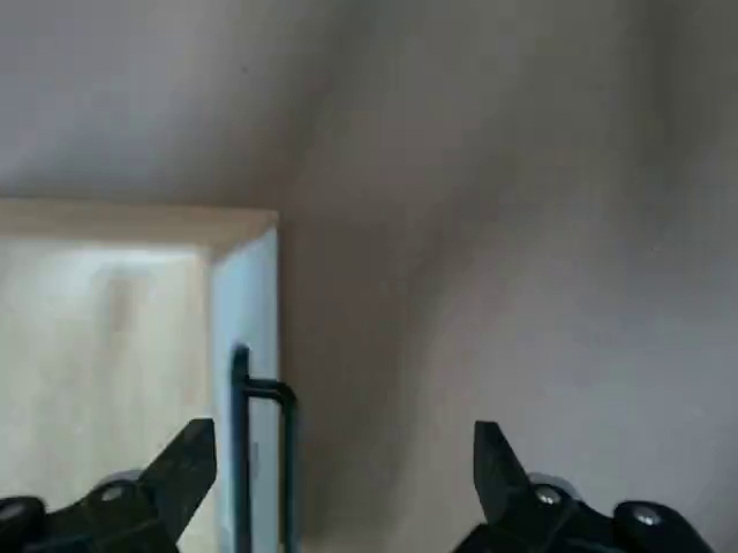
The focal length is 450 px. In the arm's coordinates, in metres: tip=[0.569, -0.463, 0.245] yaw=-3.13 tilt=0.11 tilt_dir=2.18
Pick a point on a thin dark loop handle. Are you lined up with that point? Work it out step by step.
Thin dark loop handle: pixel (242, 457)
Where the gripper would land: (349, 280)
Gap right in the image ~ -0.058 m
Gap up in the image ~ -0.059 m
Image right, in the arm's axes = (cos(yaw), sin(yaw)) = (cos(-3.13), sin(-3.13)) = (-1.000, -0.012)
Image up, in the arm's axes = (-sin(yaw), cos(yaw)) = (0.012, -1.000)
Move = gap right * image right + gap up * image up = -0.058 * (-1.000, -0.012) + (-0.059) * (0.012, -1.000) = (0.057, 0.060) m
New position = tip + move = (0.569, -0.463) + (0.057, 0.060) = (0.626, -0.403) m
Distance to move = sqrt(0.057**2 + 0.060**2) = 0.083 m
Lined up (within 0.02 m)? 0.083 >= 0.02, so no
